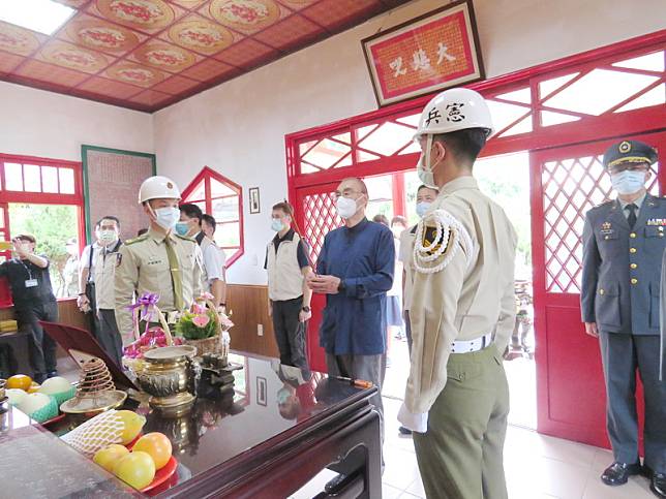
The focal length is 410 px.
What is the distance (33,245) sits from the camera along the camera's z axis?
4055 millimetres

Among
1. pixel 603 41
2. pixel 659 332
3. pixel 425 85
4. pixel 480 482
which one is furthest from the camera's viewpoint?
pixel 425 85

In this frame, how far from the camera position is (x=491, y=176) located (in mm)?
7348

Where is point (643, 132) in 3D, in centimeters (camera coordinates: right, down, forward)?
(174, -66, 228)

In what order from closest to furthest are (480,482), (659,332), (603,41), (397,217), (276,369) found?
(480,482) → (276,369) → (659,332) → (603,41) → (397,217)

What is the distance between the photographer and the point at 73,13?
320cm

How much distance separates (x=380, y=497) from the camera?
1.13 m

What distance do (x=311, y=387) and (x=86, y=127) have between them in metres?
5.17

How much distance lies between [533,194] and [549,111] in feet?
1.77

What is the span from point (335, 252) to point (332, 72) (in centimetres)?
218

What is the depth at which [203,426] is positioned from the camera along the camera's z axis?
0.96 meters

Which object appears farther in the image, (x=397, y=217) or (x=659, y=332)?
(x=397, y=217)

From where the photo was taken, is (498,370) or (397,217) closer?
(498,370)

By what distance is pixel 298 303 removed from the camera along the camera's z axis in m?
3.43

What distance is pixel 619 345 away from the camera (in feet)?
6.82

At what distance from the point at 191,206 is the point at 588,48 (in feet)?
10.6

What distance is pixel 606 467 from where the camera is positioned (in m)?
2.21

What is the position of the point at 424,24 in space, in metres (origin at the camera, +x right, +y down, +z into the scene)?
(0.65, -1.59, 2.86)

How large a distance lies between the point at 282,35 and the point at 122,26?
52.5 inches

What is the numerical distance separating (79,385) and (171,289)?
3.64 ft

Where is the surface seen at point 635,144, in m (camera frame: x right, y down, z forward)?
(1.52, -0.53, 2.04)

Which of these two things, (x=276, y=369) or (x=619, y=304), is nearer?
(x=276, y=369)

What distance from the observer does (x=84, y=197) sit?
4.95m
